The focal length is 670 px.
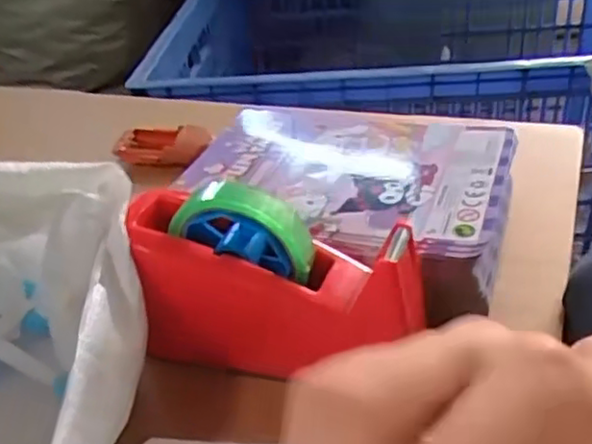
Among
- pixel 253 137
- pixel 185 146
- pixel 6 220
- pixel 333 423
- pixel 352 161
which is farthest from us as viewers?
pixel 185 146

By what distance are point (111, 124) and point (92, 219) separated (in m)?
0.484

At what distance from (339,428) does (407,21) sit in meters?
1.380

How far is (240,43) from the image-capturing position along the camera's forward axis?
149.9 centimetres

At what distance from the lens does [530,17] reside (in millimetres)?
1404

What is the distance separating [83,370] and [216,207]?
0.118 m

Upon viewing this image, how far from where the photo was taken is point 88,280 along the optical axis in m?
0.415

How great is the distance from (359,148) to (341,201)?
0.069 m

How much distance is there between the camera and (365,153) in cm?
53.5

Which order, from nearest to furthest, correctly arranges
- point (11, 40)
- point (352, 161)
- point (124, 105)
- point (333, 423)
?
point (333, 423) → point (352, 161) → point (124, 105) → point (11, 40)

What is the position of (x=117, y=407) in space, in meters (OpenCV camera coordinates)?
(-0.097, 0.101, 0.367)

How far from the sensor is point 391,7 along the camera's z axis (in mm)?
1375

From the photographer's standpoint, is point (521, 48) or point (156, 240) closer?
point (156, 240)

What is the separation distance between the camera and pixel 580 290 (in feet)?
1.430

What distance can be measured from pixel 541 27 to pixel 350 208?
3.742 ft

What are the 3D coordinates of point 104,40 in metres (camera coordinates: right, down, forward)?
(-0.542, -0.512, 1.905)

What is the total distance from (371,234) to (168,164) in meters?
0.296

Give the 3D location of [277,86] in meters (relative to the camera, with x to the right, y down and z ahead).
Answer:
(-0.025, -0.181, 0.895)

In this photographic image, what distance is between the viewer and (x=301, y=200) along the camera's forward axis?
20.08 inches

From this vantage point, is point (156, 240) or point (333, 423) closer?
point (333, 423)

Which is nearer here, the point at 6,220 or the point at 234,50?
the point at 6,220

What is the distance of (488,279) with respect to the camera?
1.498 ft

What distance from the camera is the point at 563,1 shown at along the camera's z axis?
54.34 inches
